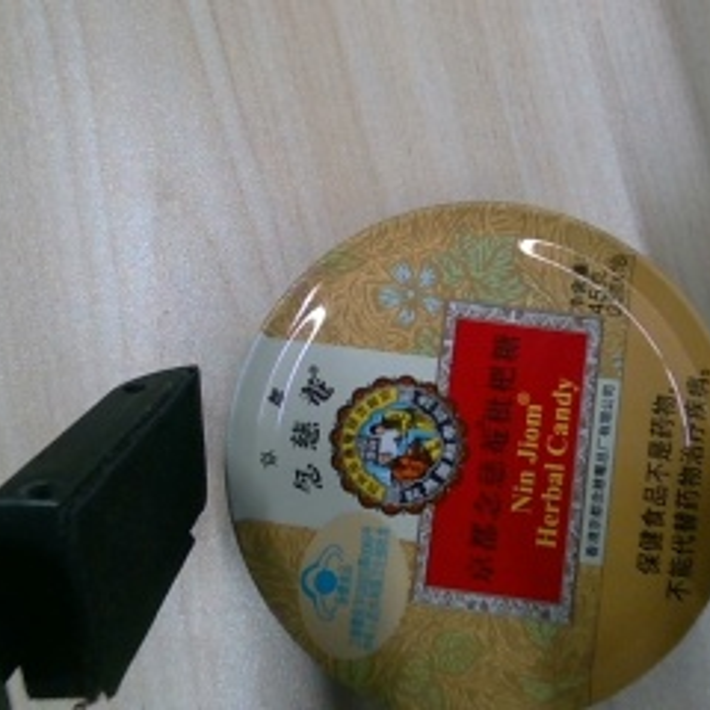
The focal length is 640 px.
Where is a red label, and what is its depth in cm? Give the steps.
Pixel: (501, 551)
Opposite edges: (494, 593), (528, 326)
Apparent size = √((528 − 494)² + (593 − 326)²) = 269 px
Actual size ≈ 3.7 cm
Depth = focal length × actual size ÷ apparent size = 640 × 3.7 ÷ 269 = 8.8 cm
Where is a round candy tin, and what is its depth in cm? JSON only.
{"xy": [483, 454], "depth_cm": 8.9}
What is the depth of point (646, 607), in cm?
8.6
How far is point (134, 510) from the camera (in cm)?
7.3
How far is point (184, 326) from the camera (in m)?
0.113
